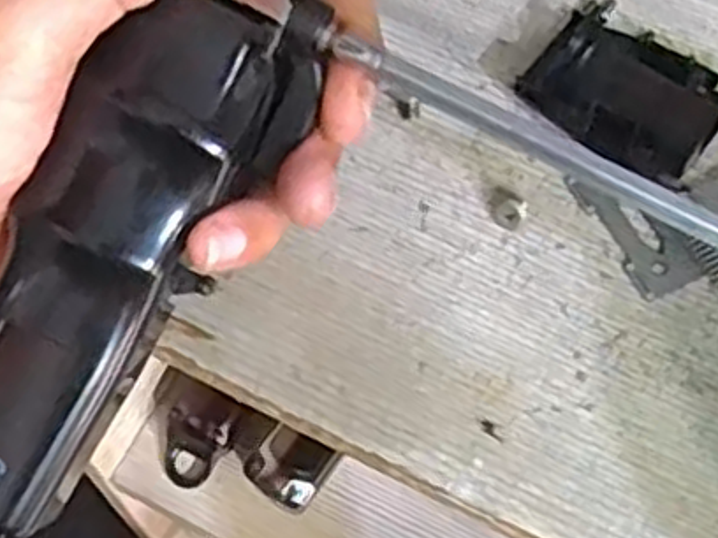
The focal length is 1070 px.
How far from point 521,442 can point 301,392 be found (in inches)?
2.20

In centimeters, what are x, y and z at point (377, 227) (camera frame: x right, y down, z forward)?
(0.5, -1.1, 28.8)

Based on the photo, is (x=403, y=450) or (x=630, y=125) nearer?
(x=403, y=450)

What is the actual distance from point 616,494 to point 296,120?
0.117m

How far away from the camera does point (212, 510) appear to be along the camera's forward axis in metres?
0.530

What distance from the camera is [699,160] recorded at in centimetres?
29.4

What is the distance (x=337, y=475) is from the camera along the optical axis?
0.537 metres

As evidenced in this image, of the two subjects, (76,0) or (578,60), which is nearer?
(76,0)

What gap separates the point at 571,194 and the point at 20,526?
0.164 meters

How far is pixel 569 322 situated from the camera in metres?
0.276

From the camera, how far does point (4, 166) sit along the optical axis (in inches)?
8.64

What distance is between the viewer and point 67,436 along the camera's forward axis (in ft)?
0.797

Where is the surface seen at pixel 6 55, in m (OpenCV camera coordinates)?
(-0.068, -0.041, 0.208)

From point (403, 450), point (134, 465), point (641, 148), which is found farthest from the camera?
point (134, 465)

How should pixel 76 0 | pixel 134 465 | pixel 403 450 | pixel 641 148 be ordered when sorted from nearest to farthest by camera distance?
pixel 76 0 → pixel 403 450 → pixel 641 148 → pixel 134 465

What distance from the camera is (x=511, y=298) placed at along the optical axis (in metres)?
0.279

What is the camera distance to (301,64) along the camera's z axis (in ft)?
0.767

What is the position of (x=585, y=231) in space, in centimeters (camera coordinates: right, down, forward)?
(6.0, -1.0, 28.7)

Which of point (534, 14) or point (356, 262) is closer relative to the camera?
point (356, 262)

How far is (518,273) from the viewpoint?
0.282 m

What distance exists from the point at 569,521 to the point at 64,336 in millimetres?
131

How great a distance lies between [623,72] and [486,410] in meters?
0.103

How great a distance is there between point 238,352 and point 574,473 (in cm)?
8.9
